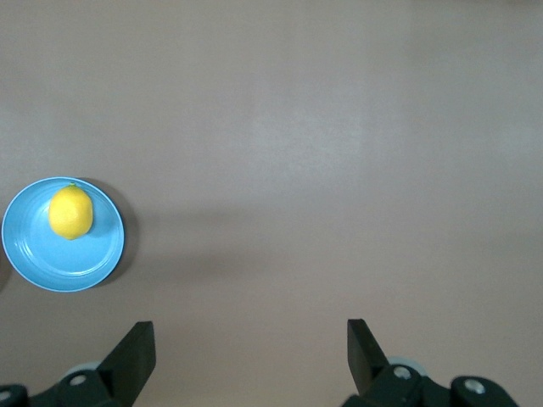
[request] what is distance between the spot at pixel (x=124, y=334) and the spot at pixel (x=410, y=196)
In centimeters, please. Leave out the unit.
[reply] 58.9
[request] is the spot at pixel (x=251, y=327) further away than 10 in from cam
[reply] yes
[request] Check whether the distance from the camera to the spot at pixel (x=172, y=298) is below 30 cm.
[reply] no
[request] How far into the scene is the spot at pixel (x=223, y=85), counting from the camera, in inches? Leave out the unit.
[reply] 22.5
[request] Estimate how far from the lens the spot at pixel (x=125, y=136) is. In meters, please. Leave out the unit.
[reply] 0.569
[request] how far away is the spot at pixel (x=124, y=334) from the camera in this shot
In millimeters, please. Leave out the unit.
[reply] 602
